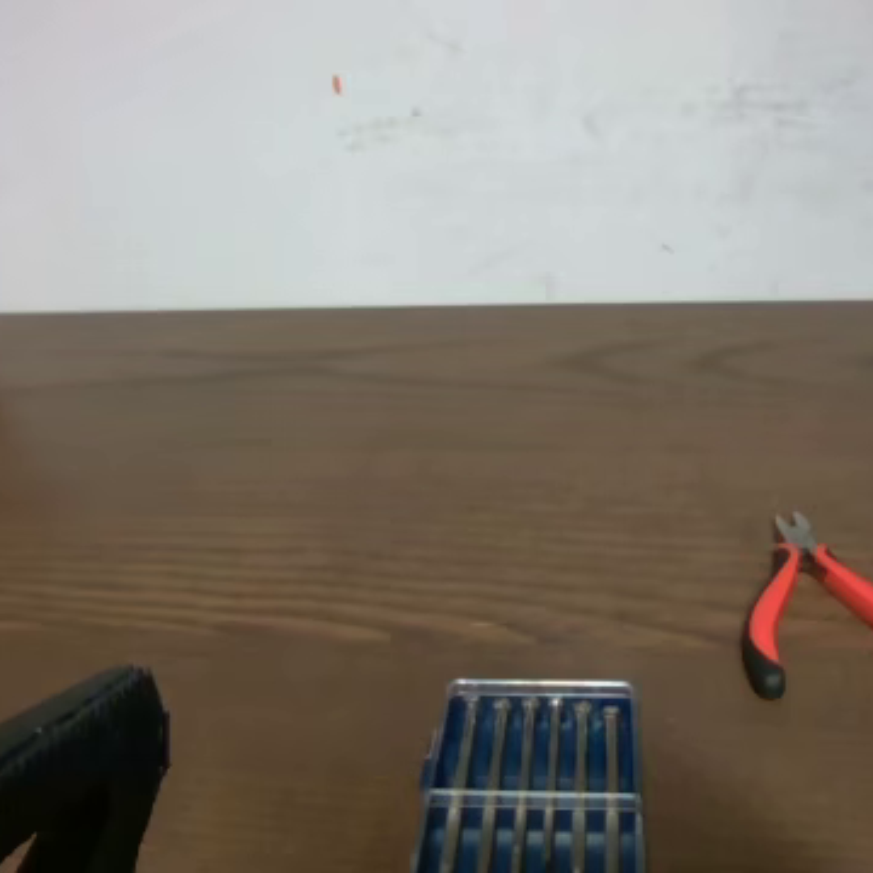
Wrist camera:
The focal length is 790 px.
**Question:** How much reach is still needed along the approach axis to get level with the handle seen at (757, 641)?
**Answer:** About 16.8cm along the axis.

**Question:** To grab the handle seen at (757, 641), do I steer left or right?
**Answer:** I'm going with right.

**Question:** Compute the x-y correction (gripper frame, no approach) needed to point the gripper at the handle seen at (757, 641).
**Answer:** You'd move 8.0cm right and 13.2cm down.

